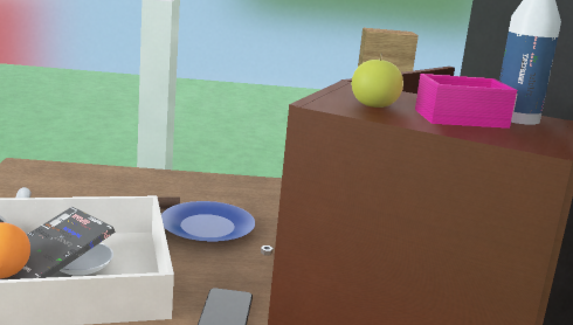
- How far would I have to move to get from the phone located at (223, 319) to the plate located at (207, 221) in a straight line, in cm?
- 35.7 cm
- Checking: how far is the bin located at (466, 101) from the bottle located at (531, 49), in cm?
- 11.8 cm
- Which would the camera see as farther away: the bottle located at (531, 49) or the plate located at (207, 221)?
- the plate
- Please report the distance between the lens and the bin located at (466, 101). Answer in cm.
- 84.5 cm
